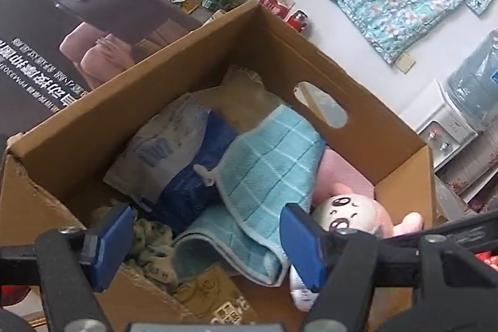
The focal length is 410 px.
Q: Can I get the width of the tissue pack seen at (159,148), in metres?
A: Roughly 0.082 m.
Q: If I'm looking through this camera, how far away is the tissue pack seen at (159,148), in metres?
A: Roughly 0.343 m.
